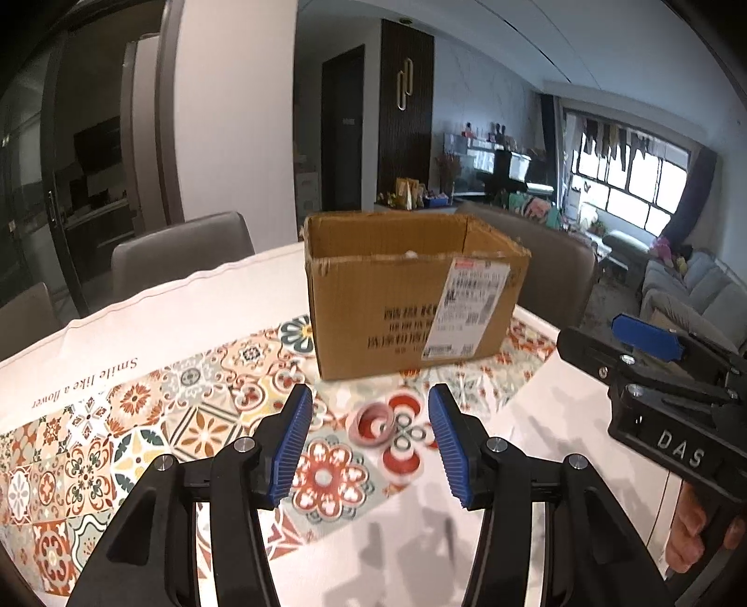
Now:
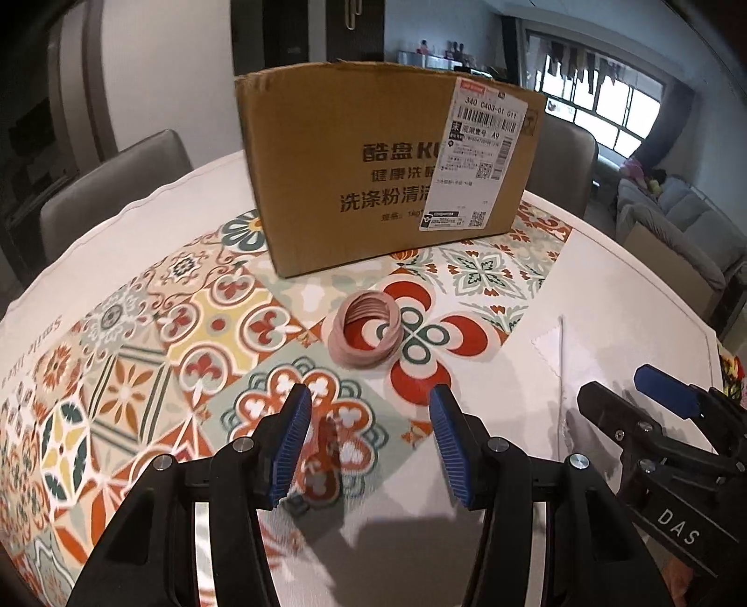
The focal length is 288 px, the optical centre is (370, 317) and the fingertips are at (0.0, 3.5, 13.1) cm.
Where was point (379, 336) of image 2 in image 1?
[381, 430]
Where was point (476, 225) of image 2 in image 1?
[466, 353]
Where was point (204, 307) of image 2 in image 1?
[268, 390]
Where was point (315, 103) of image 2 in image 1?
[355, 285]
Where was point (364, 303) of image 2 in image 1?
[374, 409]
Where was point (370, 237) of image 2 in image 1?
[386, 362]
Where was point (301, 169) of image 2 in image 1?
[344, 323]
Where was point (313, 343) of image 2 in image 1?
[339, 428]
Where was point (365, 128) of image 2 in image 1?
[386, 299]
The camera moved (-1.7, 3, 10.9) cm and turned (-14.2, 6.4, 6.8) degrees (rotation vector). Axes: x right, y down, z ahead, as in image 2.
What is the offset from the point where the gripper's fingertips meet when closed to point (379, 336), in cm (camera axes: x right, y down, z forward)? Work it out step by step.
Match in image 1: (381, 430)
Lens distortion: too large to triangulate
Depth by eye ≈ 17.7 cm
Right of the camera = (x - centre x) × depth / focal length = (379 - 370) × 17.7 / 288 = 0.6 cm
Down from the camera = (y - centre y) × depth / focal length = (336 - 317) × 17.7 / 288 = 1.2 cm
From the fingertips = (right, down, depth) - fingertips = (0.6, 1.2, 17.7) - (0.0, 3.5, 13.1) = (0.6, -2.3, 4.6) cm
Between the fingers? no
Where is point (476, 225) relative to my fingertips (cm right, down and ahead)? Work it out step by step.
Match in image 1: (466, 353)
Lens distortion: too large to triangulate
Depth by eye ≈ 23.4 cm
Right of the camera ≈ 9.5 cm
Down from the camera ≈ -8.2 cm
From the fingertips = (right, down, depth) - fingertips = (9.5, -8.2, 23.4) - (0.0, 3.5, 13.1) = (9.5, -11.7, 10.3) cm
Between the fingers? no
